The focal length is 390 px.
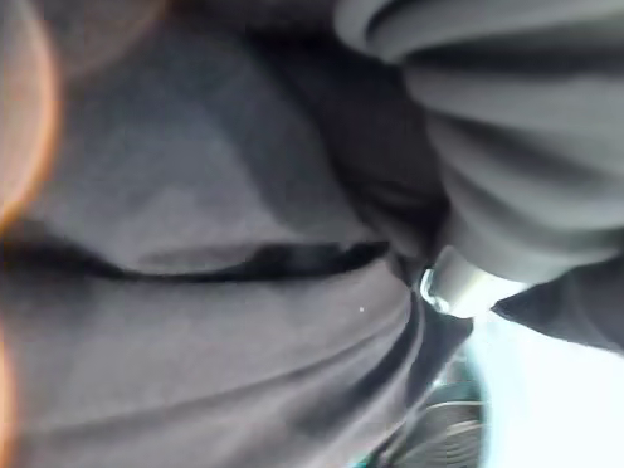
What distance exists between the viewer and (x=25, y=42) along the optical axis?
2.40 inches

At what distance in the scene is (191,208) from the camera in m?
0.064

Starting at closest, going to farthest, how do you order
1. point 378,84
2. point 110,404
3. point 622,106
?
point 622,106
point 110,404
point 378,84

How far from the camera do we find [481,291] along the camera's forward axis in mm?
75

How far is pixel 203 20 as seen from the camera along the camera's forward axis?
7.8 centimetres

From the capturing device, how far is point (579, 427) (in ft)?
0.879

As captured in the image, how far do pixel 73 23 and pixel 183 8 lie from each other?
0.020m

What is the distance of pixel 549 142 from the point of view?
4.2 cm

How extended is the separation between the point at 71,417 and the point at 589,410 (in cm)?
33.4

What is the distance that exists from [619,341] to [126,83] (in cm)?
9.0

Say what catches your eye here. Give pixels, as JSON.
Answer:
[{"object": "cloth", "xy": [214, 318]}]

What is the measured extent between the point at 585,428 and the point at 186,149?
13.18 inches

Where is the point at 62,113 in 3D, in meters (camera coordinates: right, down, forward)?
(-0.035, -0.017, 0.060)

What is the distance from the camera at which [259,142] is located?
0.073m

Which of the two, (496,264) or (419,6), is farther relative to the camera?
(496,264)

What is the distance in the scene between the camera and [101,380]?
5.3 cm

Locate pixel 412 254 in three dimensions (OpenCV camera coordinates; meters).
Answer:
(0.023, 0.005, 0.090)

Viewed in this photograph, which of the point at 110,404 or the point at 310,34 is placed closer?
the point at 110,404
